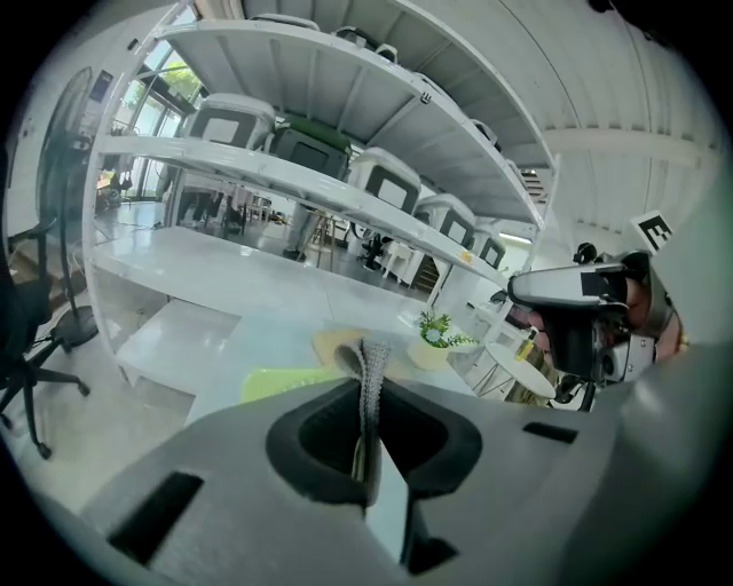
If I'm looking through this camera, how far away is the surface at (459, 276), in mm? About 1328 millimeters
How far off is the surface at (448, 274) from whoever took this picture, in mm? About 1397 millimeters
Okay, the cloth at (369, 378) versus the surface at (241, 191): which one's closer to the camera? The cloth at (369, 378)
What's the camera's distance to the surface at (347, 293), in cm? About 84.6 centimeters
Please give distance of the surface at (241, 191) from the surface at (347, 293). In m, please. About 1.809 meters
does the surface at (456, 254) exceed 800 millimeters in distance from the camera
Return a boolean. False
